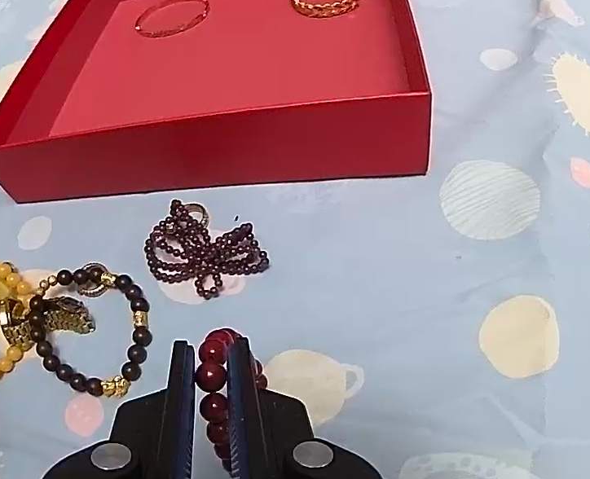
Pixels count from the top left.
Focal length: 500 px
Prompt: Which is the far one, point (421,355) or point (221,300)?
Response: point (221,300)

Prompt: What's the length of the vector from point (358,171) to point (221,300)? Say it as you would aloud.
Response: nine centimetres

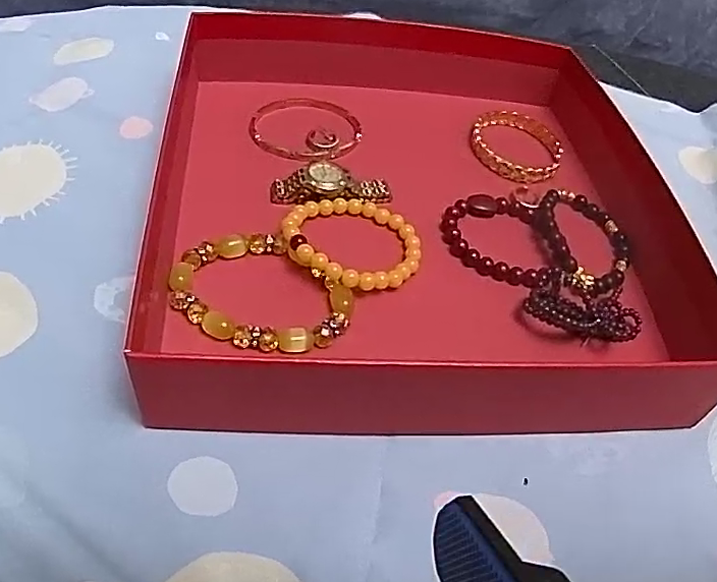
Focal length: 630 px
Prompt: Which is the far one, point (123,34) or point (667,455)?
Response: point (123,34)

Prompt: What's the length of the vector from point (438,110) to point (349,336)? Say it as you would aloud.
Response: nineteen centimetres

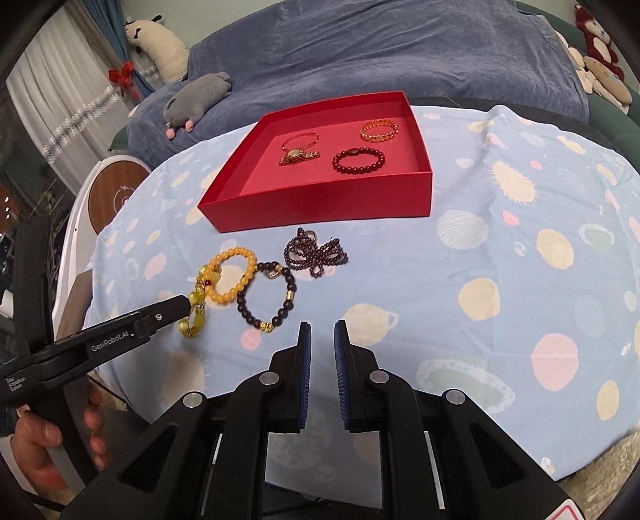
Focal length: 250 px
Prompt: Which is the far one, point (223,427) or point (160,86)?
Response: point (160,86)

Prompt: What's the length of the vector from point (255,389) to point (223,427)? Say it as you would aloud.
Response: two centimetres

